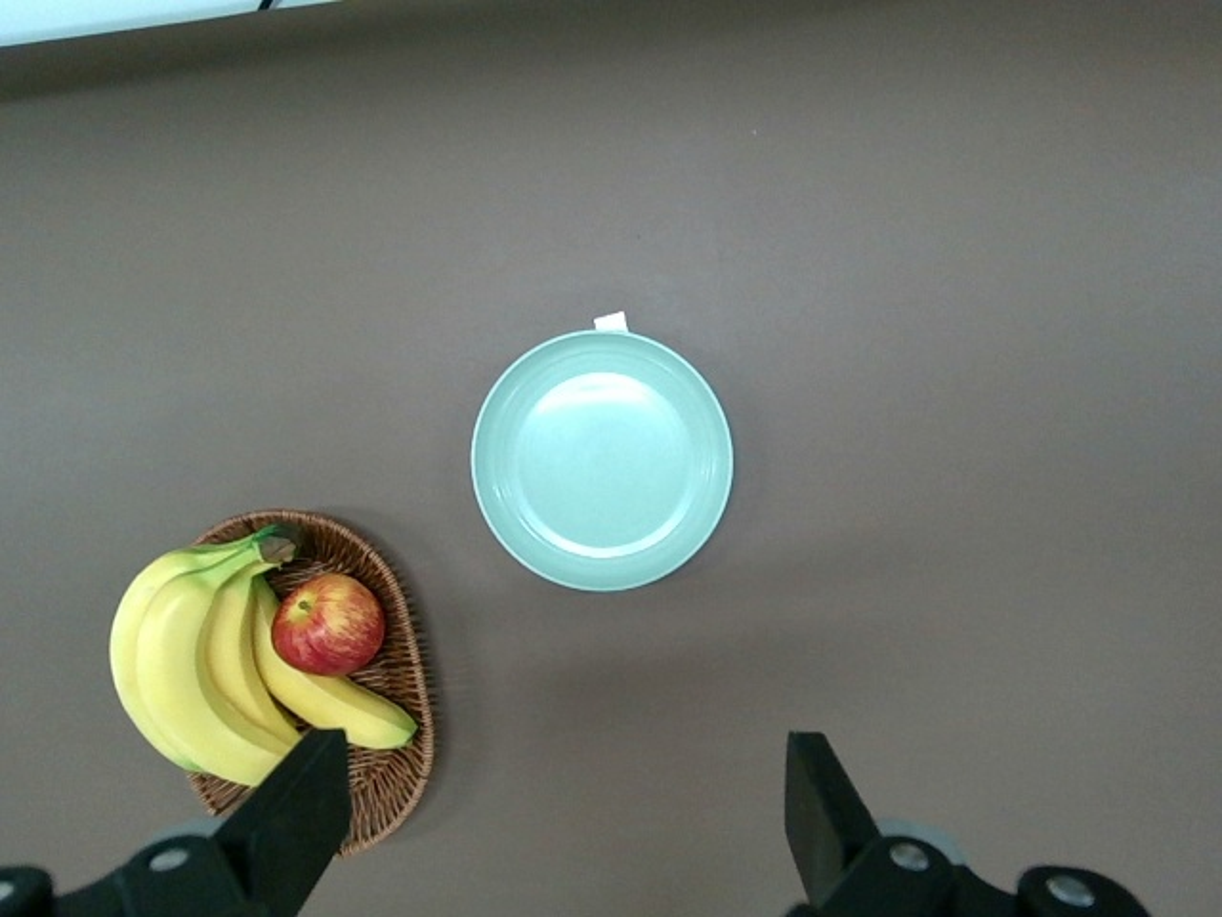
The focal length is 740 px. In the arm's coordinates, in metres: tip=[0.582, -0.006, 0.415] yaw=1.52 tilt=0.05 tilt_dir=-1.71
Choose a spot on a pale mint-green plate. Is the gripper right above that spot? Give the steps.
Pale mint-green plate: pixel (600, 447)
Going straight down, the gripper lands at: (632, 502)
Gap right in the picture ≈ -0.025 m
Gap up in the picture ≈ 0.043 m
Picture right, in the arm's axes = (cos(yaw), sin(yaw)) = (cos(1.52), sin(1.52)) = (0.051, 0.999)
Picture up, in the arm's axes = (-sin(yaw), cos(yaw)) = (-0.999, 0.051)
Move = gap right × picture right + gap up × picture up = -0.025 × (0.051, 0.999) + 0.043 × (-0.999, 0.051) = (-0.044, -0.023) m
New position = tip + move = (0.582, -0.006) + (-0.044, -0.023) = (0.538, -0.029) m
Distance to move = √((-0.044)² + (-0.023)²) = 0.050 m
Lined up (within 0.02 m)? 0.050 ≥ 0.02, so no
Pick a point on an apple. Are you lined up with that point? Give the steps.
Apple: pixel (329, 629)
Going straight down, the gripper lands at: (632, 502)
Gap right in the picture ≈ -0.217 m
Gap up in the picture ≈ -0.082 m
Picture right, in the arm's axes = (cos(yaw), sin(yaw)) = (cos(1.52), sin(1.52)) = (0.051, 0.999)
Picture up, in the arm's axes = (-sin(yaw), cos(yaw)) = (-0.999, 0.051)
Move = gap right × picture right + gap up × picture up = -0.217 × (0.051, 0.999) + (-0.082) × (-0.999, 0.051) = (0.071, -0.221) m
New position = tip + move = (0.582, -0.006) + (0.071, -0.221) = (0.653, -0.227) m
Distance to move = √(0.071² + (-0.221)²) = 0.232 m
Lined up (within 0.02 m)? 0.232 ≥ 0.02, so no
